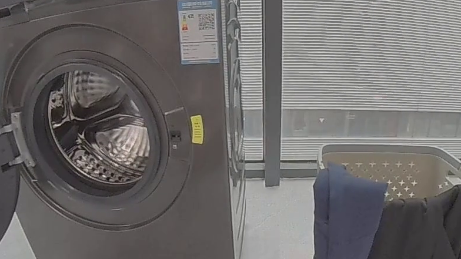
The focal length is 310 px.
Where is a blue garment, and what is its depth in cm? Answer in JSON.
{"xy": [347, 204], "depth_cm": 57.8}
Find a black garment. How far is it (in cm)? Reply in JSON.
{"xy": [437, 238], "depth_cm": 59.3}
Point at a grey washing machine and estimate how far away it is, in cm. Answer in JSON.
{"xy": [104, 50], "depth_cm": 50.9}
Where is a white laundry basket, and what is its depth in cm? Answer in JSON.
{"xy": [418, 172], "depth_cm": 83.2}
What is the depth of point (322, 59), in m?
1.254
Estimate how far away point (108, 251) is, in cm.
70.6
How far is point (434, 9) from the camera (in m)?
1.138
